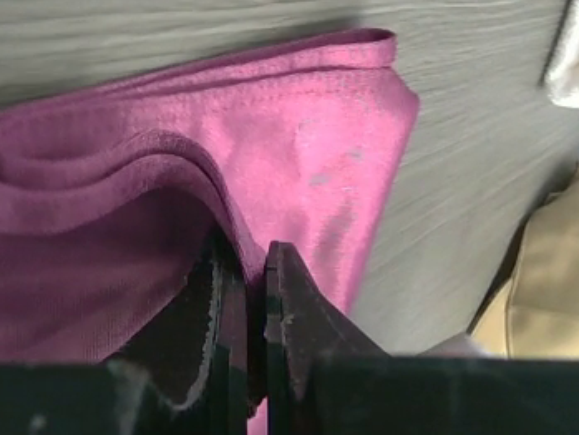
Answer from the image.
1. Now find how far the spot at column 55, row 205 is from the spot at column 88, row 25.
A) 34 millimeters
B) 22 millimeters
A
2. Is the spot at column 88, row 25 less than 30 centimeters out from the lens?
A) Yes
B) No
A
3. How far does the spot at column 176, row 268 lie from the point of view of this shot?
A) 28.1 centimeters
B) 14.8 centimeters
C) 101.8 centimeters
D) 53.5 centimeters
B
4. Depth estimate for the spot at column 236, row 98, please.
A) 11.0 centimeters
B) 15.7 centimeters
B
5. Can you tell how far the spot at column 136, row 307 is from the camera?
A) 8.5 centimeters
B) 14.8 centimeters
B
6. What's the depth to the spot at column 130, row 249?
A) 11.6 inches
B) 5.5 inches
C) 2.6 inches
B
